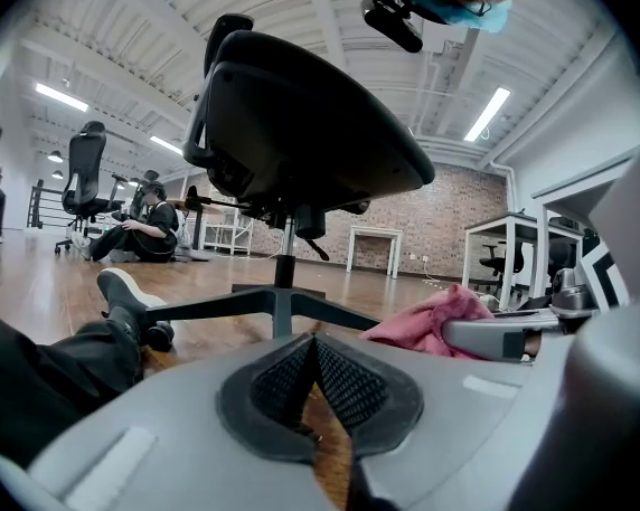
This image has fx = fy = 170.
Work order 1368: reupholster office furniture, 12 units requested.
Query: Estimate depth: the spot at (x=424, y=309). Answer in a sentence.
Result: The spot at (x=424, y=309) lies at roughly 0.17 meters from the camera.
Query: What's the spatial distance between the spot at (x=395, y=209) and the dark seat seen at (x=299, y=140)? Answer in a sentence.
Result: Between the spot at (x=395, y=209) and the dark seat seen at (x=299, y=140), the distance is 3.24 meters.
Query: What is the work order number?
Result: The work order number is 1368.
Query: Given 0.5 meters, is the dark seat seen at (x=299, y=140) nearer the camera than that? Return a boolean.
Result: true
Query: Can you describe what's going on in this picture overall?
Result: This is a low, wide-angle view across the wooden floor of a large room with a white beamed ceiling and a brick wall at the back. A dark office chair looms in the foreground, with someone's outstretched leg to the left and a pink cloth to the right. Farther back, a person in dark clothes sits on the floor near another office chair, and there are white-framed tables around the room.
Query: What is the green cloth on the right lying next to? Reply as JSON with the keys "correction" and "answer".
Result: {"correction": "The cloth is pink, not green.", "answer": "It is lying next to a grey piece of equipment."}
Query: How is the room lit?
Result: Bright white strip lights on the ceiling light the room.
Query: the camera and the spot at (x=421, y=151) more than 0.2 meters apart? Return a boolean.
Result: true
